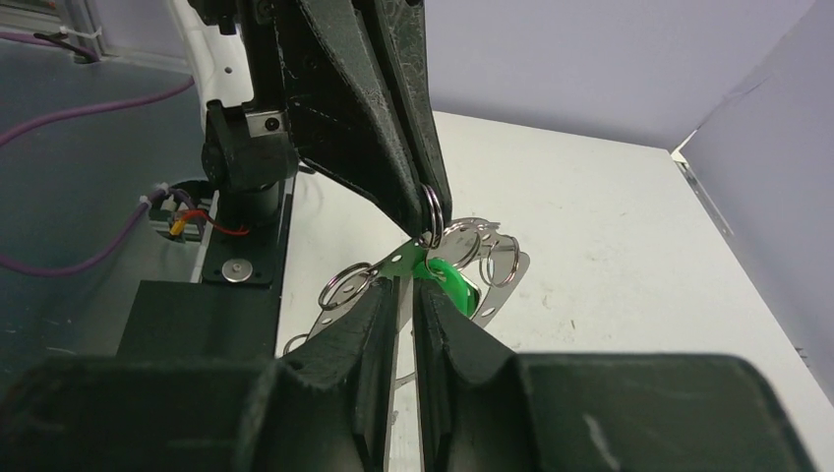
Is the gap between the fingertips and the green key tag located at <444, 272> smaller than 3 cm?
Yes.
